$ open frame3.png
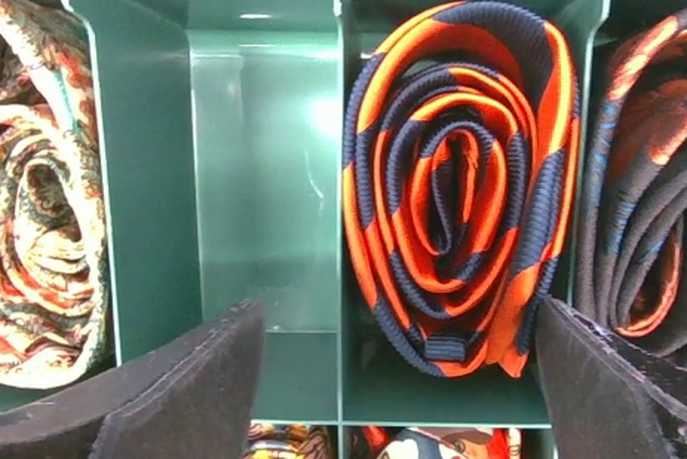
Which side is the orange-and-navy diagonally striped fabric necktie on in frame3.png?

right

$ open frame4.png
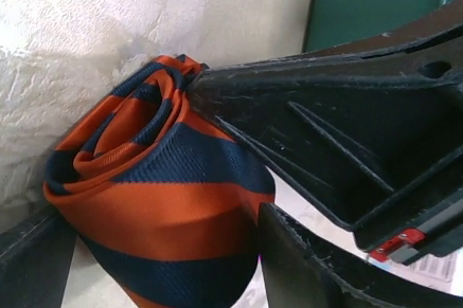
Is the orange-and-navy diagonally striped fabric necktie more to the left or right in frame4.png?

left

